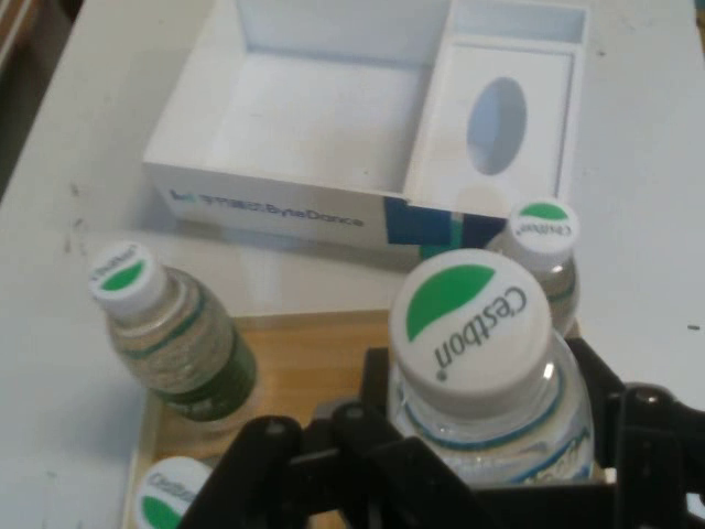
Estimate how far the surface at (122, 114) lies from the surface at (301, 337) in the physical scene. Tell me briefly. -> Best guess: 28.7cm.
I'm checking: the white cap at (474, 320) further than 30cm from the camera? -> No.
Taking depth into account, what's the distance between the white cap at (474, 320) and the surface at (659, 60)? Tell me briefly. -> 54.0cm
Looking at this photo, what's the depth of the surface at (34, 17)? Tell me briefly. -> 89.4cm or so.
